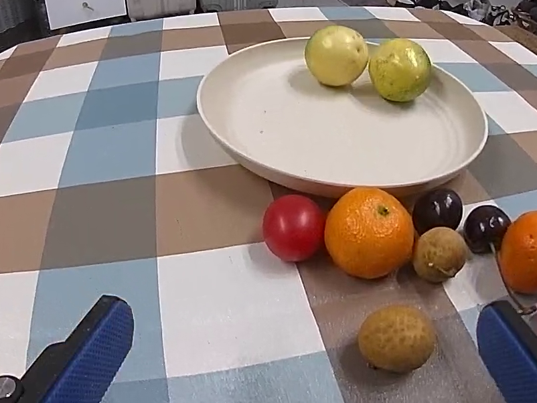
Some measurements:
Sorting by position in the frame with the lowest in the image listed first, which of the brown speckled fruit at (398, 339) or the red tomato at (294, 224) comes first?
the brown speckled fruit
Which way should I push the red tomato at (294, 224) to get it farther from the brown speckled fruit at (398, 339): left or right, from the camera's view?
left
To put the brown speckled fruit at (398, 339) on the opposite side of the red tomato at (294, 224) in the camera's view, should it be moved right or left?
left
